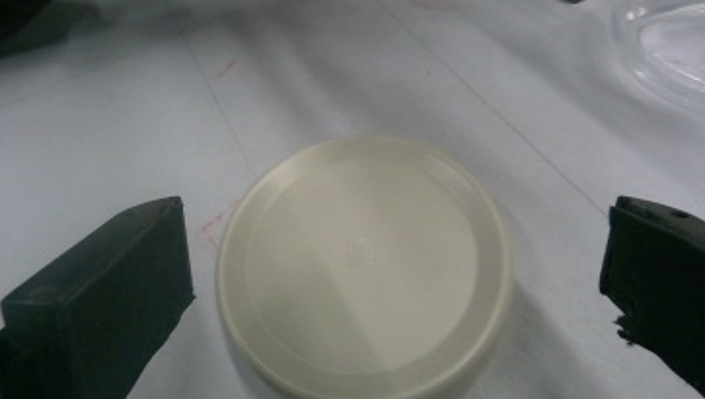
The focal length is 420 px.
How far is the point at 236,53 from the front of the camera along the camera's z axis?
0.642ft

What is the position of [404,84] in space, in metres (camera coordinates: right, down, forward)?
(0.022, -0.048, 0.174)

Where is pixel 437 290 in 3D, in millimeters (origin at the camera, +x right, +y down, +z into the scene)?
(22, 23, 109)

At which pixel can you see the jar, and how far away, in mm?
(698,45), 169 mm

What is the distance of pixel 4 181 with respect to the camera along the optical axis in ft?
0.553

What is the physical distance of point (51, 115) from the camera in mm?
186

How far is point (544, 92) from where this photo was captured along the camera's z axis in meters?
0.164

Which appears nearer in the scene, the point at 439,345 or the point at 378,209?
the point at 439,345

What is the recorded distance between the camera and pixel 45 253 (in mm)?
149

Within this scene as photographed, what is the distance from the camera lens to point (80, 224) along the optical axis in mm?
154

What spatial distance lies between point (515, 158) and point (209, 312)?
0.115m

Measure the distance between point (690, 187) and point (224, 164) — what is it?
0.529 ft

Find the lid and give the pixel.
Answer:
(363, 269)

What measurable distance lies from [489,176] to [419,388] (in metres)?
0.079

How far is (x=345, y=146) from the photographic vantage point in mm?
135

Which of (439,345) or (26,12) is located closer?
(439,345)

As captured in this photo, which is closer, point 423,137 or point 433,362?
point 433,362

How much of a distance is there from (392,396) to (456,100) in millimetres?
114

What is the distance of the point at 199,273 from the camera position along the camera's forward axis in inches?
5.50
